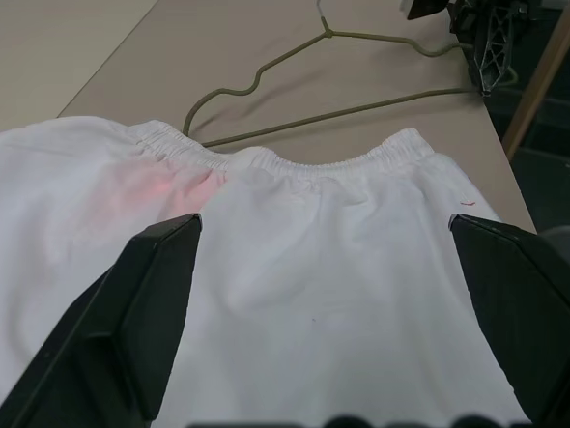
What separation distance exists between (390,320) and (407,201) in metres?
0.080

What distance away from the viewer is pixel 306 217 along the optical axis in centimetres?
23.1

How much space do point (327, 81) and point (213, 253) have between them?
215 millimetres

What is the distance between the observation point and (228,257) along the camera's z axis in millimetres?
212

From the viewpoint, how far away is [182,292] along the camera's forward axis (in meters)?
0.089

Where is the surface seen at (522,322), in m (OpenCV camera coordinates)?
(0.047, 0.021, 0.074)

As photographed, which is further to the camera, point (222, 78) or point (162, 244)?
point (222, 78)

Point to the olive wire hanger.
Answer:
(363, 107)

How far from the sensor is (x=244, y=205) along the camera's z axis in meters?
0.235

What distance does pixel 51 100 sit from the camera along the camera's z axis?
0.357m

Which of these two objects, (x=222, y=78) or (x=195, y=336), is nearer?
(x=195, y=336)

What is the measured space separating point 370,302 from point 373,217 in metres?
0.056

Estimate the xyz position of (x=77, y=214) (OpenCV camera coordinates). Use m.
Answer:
(-0.133, 0.001, 0.244)

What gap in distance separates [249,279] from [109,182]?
128 millimetres

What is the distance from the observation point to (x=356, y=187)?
247 mm

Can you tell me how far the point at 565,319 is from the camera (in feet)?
0.206

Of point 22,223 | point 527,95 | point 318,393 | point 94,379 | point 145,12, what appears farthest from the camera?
point 527,95

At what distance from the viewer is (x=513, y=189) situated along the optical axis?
10.03 inches
